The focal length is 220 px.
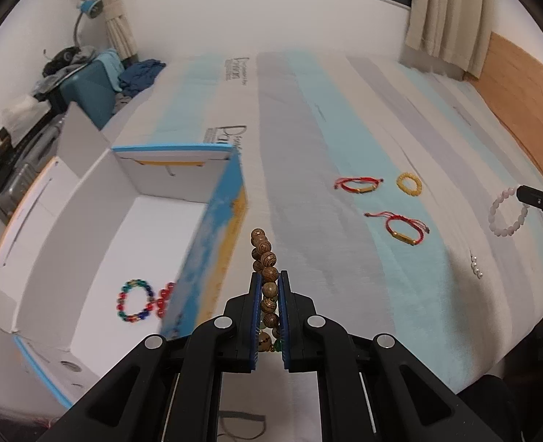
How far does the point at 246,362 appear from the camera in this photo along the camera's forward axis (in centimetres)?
6.5

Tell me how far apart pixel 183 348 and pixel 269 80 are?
0.86 meters

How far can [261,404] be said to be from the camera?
19.1 cm

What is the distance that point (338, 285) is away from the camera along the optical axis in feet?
0.91

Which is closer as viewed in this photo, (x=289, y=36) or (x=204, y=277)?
(x=204, y=277)

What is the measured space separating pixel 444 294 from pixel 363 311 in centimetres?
15.1

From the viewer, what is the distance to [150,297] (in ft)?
0.86

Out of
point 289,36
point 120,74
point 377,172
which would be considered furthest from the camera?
point 289,36

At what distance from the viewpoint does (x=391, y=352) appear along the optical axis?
0.191ft

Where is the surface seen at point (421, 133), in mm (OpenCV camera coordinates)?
(460, -272, 534)

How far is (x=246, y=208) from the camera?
1.118 ft

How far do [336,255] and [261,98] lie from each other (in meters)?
0.55

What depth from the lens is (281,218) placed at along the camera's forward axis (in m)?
0.34

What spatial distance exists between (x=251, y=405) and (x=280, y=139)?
489 mm

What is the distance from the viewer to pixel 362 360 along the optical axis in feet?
0.21

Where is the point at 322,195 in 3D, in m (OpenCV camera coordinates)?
(0.086, -0.043, 0.371)

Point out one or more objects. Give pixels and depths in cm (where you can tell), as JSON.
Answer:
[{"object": "blue suitcase", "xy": [88, 86]}, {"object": "wooden headboard", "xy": [525, 108]}, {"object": "multicoloured bead bracelet", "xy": [135, 301]}, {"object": "brown wooden bead bracelet", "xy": [264, 265]}, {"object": "open white box", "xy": [99, 239], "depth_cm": 29.2}, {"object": "yellow bead bracelet", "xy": [409, 183]}]

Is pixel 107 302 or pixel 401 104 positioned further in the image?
pixel 401 104
